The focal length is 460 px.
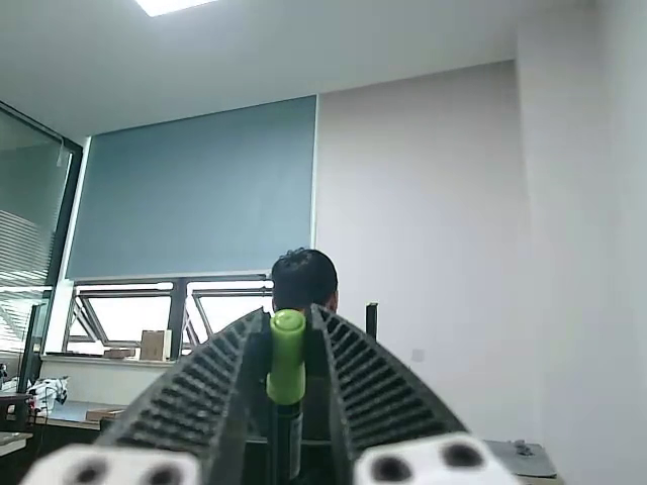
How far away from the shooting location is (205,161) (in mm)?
2594

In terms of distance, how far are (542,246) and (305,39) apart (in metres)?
1.284

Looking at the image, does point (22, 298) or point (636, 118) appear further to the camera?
point (22, 298)

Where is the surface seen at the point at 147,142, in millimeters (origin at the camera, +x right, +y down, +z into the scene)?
(-1049, -588, 2832)

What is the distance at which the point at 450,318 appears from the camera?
1791 millimetres

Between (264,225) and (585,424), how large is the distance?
1562 millimetres

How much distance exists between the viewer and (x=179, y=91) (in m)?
2.437

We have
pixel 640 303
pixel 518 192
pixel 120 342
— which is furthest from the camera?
pixel 120 342

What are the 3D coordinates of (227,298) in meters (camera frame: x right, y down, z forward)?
(-0.456, 0.310, 2.337)

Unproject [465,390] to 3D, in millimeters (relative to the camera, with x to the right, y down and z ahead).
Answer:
(551, 566, 1700)

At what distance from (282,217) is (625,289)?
1.448 metres

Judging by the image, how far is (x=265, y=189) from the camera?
2373 millimetres

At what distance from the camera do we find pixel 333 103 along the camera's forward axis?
2.310 metres

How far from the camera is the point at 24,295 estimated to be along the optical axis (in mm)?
2657

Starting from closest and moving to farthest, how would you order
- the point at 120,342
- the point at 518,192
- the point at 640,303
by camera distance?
the point at 640,303, the point at 518,192, the point at 120,342

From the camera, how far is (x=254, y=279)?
229.1 cm

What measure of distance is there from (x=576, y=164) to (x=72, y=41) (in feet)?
7.219

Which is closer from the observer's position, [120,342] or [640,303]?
[640,303]

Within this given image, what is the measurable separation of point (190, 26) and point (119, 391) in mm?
1812

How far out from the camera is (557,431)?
4.793 ft

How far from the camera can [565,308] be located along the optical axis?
4.934 feet

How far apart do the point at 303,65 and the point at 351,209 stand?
722mm

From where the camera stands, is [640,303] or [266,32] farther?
[266,32]
